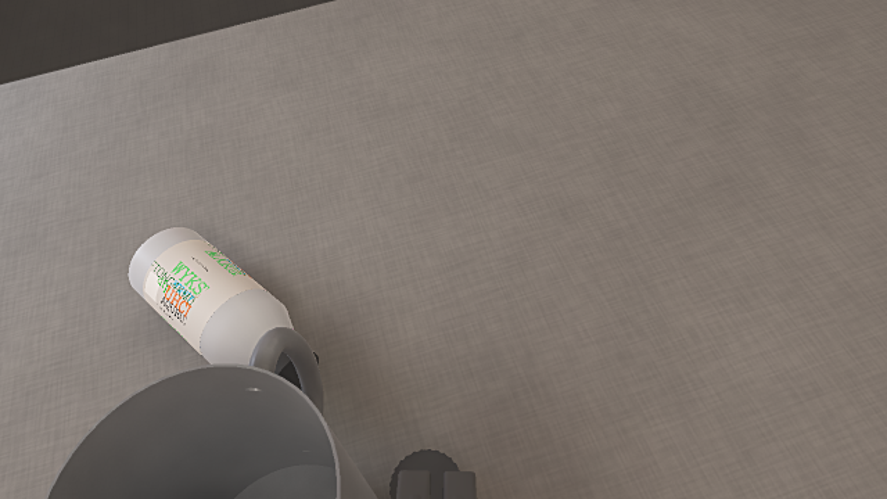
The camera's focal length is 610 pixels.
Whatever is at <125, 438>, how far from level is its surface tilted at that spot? About 90°.
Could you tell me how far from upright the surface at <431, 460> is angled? About 90°.
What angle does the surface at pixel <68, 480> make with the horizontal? About 90°.
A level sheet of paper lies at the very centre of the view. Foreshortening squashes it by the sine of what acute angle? About 54°.
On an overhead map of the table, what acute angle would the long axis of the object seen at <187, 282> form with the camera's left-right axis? About 41°.
